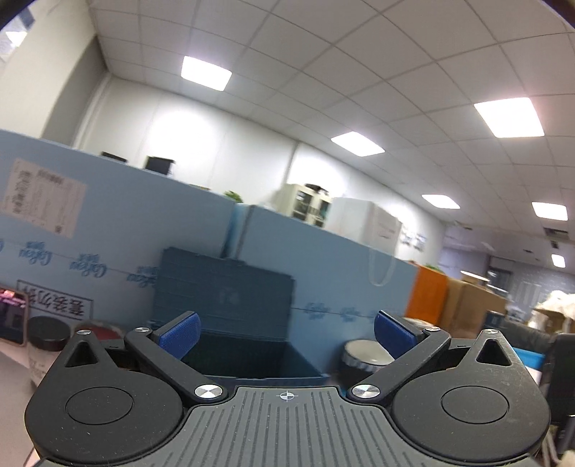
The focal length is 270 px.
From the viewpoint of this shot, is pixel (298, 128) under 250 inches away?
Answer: Yes.
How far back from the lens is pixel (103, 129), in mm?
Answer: That's 2974 millimeters.
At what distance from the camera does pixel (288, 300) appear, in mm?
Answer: It's 410 millimeters away.
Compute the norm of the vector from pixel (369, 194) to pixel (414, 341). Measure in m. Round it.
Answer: Somewhere around 5.19 meters.
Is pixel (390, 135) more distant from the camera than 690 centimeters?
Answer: No.
